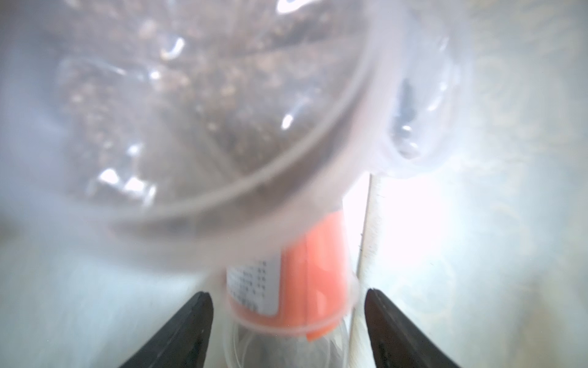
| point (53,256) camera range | 3.5 inches |
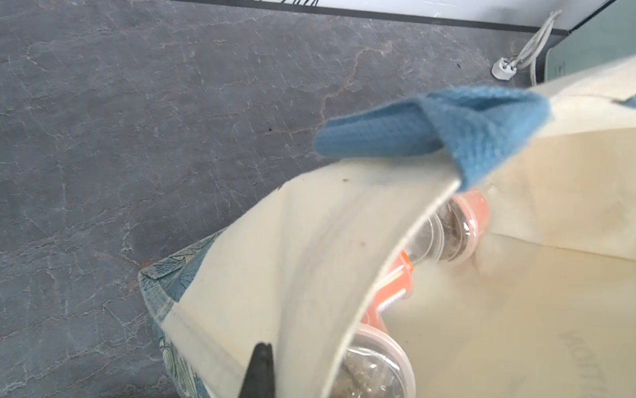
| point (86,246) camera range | 10.1 inches |
